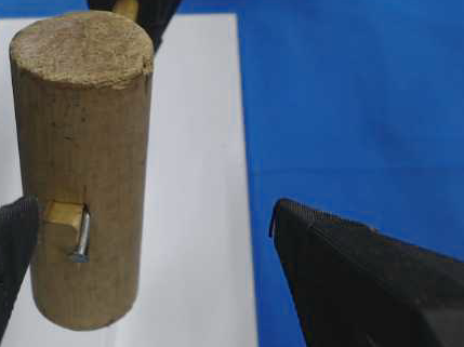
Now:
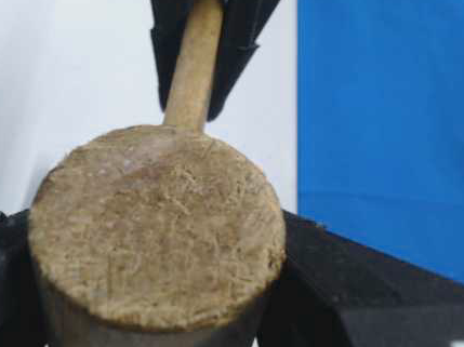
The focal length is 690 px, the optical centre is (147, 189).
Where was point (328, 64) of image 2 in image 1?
[266, 76]
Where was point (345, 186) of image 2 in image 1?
[287, 163]
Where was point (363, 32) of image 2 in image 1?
[294, 50]
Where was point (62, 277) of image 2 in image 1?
moved
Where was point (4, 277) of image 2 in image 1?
on the gripper
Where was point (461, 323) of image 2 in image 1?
on the gripper
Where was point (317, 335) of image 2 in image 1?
on the gripper
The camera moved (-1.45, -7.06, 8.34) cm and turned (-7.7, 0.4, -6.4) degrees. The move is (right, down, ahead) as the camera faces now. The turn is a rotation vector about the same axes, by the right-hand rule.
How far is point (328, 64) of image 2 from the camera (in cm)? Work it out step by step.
Match in image 1: (266, 76)
Lens distortion: small
With the camera's turn undone = (266, 76) rotated by (7.7, -0.4, 6.4) degrees = (282, -7)
Parallax in y = -7 - 64 = -71 px
Pixels from centre = -7 - 189 = -196 px
Depth = (focal length * move down - pixels from centre * move ahead) / parallax = (690 * (-7.06) - (-196) * 8.34) / (-71) = (-4871.4 - (-1634.64)) / (-71) = -3236.76 / (-71) = 45.6 cm
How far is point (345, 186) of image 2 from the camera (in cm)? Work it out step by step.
Match in image 1: (287, 163)
Lens distortion: small
With the camera's turn undone = (287, 163) rotated by (7.7, -0.4, 6.4) degrees = (291, 85)
Parallax in y = 85 - 186 = -101 px
Pixels from centre = 85 - 189 = -104 px
Depth = (focal length * move down - pixels from centre * move ahead) / parallax = (690 * (-7.06) - (-104) * 8.34) / (-101) = (-4871.4 - (-867.36)) / (-101) = -4004.04 / (-101) = 39.6 cm
